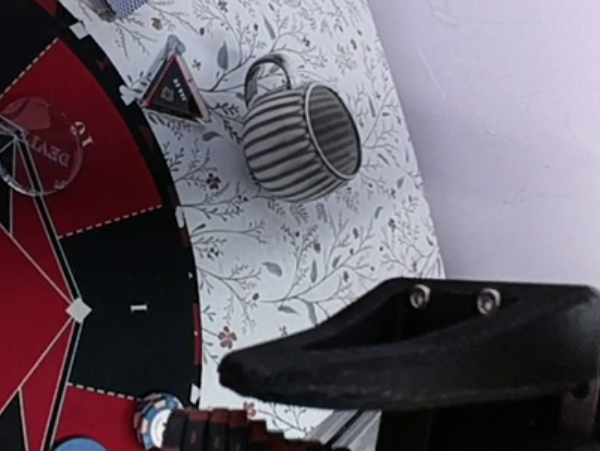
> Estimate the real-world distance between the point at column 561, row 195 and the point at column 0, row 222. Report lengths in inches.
approximately 28.8 inches
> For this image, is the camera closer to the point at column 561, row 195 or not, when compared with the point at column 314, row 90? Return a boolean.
false
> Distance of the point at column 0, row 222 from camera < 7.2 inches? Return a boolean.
false
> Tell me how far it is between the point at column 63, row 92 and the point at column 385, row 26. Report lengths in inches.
approximately 25.3 inches
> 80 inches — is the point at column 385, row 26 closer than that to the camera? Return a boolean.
true
